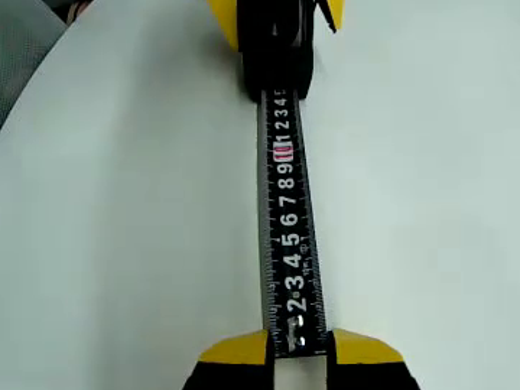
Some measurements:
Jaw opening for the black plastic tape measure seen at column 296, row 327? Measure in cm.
2.4 cm

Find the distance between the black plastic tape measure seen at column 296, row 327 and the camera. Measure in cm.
11.6 cm

